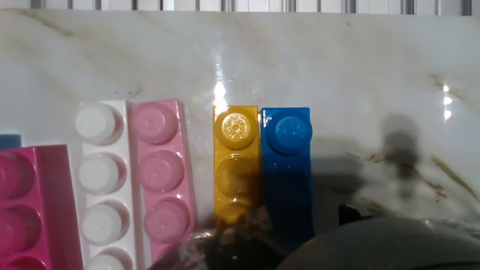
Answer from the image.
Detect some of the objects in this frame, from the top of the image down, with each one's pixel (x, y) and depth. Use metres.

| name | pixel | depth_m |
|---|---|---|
| magenta toy brick | [159, 127] | 0.211 |
| blue toy brick | [286, 133] | 0.202 |
| yellow toy brick | [236, 138] | 0.214 |
| blue toy brick | [7, 141] | 0.228 |
| white toy brick | [110, 226] | 0.210 |
| magenta toy brick | [39, 231] | 0.205 |

